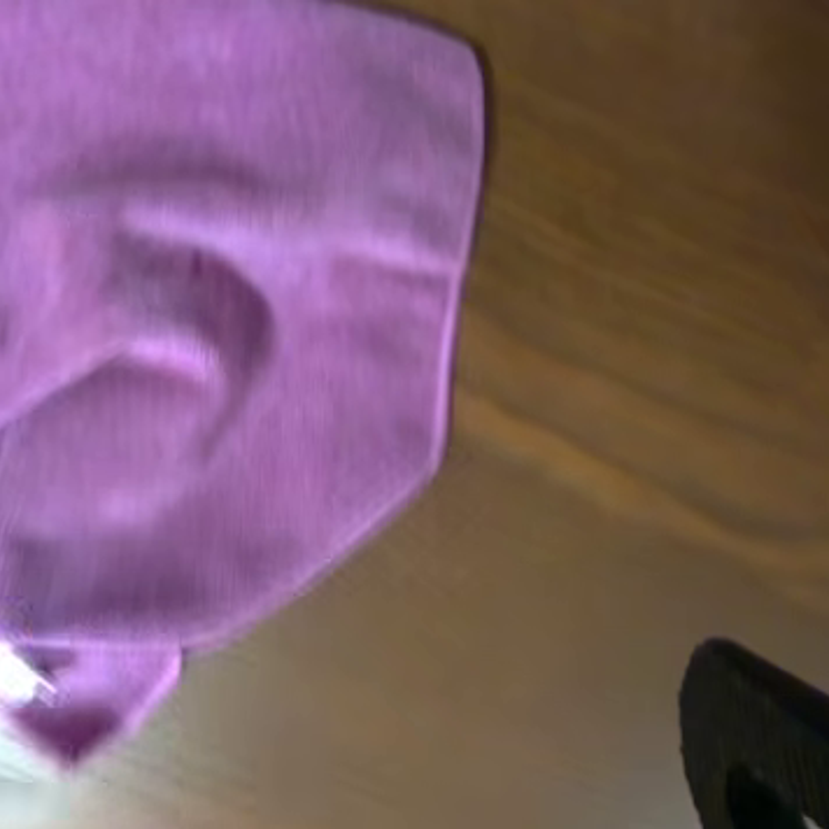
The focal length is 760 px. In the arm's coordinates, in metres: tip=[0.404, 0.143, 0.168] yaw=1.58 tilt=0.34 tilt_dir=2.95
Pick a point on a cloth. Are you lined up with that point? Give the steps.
Cloth: pixel (33, 245)
Spot straight below the gripper: (290, 469)
Offset right in the image ~ -0.087 m
Offset up in the image ~ 0.077 m
Image right, in the arm's axes = (cos(yaw), sin(yaw)) = (cos(1.58), sin(1.58)) = (-0.009, 1.000)
Image up, in the arm's axes = (-sin(yaw), cos(yaw)) = (-1.000, -0.009)
Move = offset right * image right + offset up * image up = -0.087 * (-0.009, 1.000) + 0.077 * (-1.000, -0.009) = (-0.076, -0.088) m
Target = tip + move = (0.404, 0.143) + (-0.076, -0.088) = (0.328, 0.055) m
Length of the move = sqrt((-0.076)**2 + (-0.088)**2) = 0.116 m
Lined up (within 0.02 m)? 0.116 >= 0.02, so no
